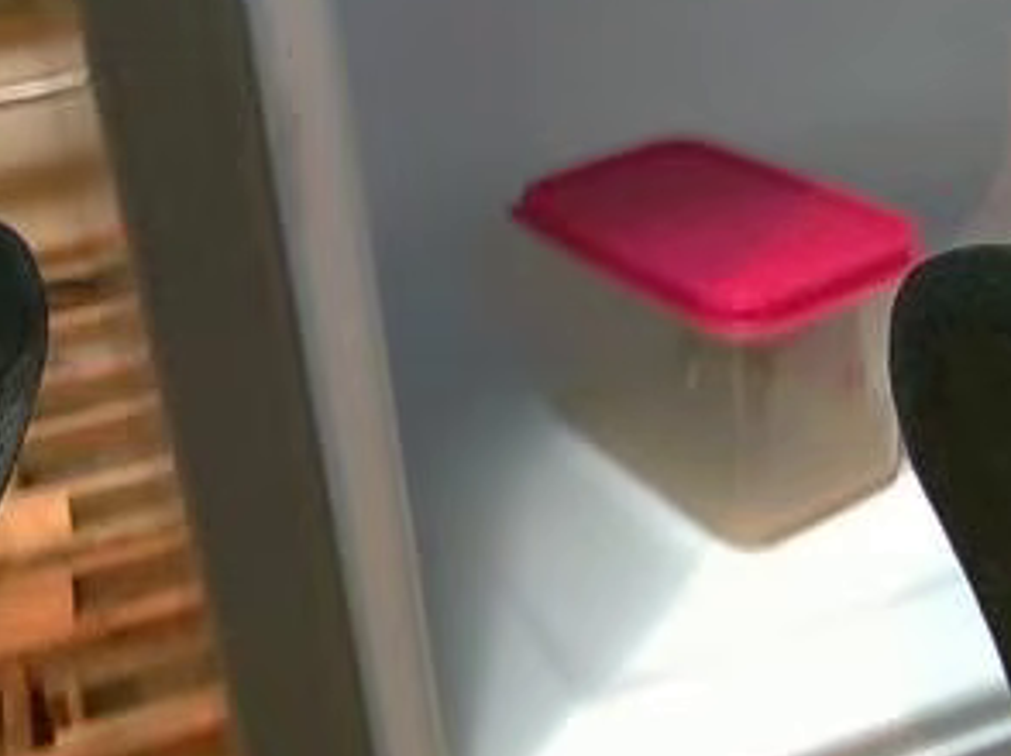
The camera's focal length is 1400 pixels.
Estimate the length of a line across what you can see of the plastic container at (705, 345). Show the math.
Actual size ≈ 9.6 cm
Edges: (689, 515), (725, 149)
Size in pixels = √((725 - 689)² + (515 - 149)²) = 368 px
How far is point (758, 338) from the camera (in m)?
0.310
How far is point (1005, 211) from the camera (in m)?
0.473
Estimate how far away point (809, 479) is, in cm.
34.3
